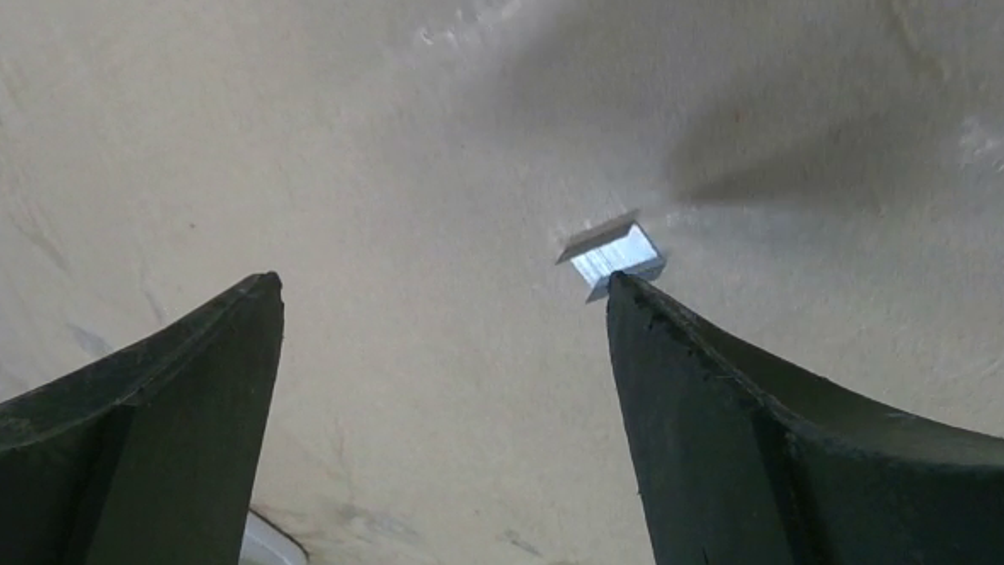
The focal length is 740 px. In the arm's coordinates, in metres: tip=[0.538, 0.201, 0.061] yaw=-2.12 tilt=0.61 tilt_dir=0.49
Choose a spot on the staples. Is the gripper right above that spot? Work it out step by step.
Staples: pixel (611, 251)
Going straight down, the gripper lands at: (532, 231)
Error right in the picture ≈ 0.020 m
Error up in the picture ≈ 0.002 m
Picture right, in the arm's axes = (cos(yaw), sin(yaw)) = (cos(-2.12), sin(-2.12)) = (-0.522, -0.853)
Picture up, in the arm's axes = (-sin(yaw), cos(yaw)) = (0.853, -0.522)
Move = error right × picture right + error up × picture up = 0.020 × (-0.522, -0.853) + 0.002 × (0.853, -0.522) = (-0.009, -0.018) m
Goal = tip + move = (0.538, 0.201) + (-0.009, -0.018) = (0.529, 0.183) m
Length of the move = √((-0.009)² + (-0.018)²) = 0.02012 m
Lined up (within 0.02 m)? 0.02012 ≥ 0.02, so no
